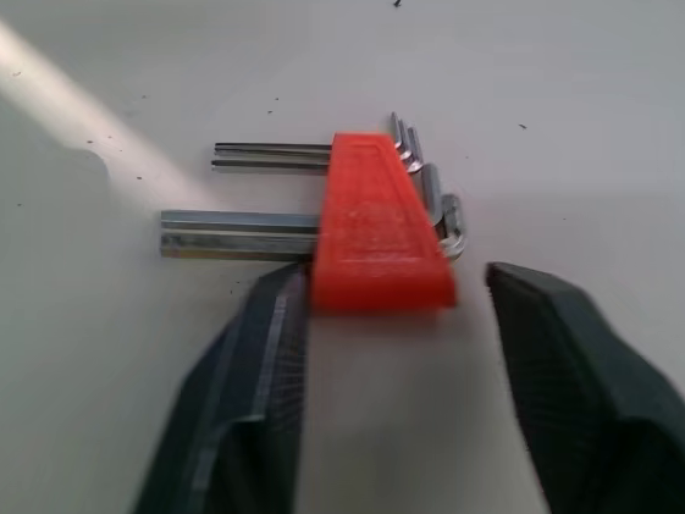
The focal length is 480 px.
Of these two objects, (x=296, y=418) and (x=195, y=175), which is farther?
(x=195, y=175)

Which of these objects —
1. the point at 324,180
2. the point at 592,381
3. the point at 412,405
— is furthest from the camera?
the point at 324,180

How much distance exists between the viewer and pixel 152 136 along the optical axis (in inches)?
4.83

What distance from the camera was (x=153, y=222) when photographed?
0.358ft

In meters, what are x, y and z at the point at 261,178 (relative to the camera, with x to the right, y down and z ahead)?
(-0.020, -0.019, 0.119)

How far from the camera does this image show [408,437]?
0.271 ft

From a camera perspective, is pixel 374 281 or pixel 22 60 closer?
pixel 374 281

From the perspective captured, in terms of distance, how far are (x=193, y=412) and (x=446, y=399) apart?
0.048m

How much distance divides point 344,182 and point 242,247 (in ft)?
0.089

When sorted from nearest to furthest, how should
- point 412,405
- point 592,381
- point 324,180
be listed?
point 592,381 < point 412,405 < point 324,180

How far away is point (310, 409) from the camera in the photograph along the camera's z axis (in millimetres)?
85

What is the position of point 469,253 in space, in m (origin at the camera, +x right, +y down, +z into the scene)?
(0.029, -0.001, 0.110)

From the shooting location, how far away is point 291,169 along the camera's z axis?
121mm

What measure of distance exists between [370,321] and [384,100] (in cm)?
6.9

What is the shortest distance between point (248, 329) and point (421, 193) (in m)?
0.062

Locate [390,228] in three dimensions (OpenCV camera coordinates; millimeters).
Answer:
(10, -6, 102)

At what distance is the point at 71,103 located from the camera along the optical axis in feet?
0.413

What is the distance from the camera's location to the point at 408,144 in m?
0.126

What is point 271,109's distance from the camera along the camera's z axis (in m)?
0.131

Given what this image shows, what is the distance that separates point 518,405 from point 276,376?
0.041 m

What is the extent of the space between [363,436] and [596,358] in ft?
0.128

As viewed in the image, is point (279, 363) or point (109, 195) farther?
point (109, 195)

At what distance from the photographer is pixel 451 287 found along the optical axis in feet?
0.317
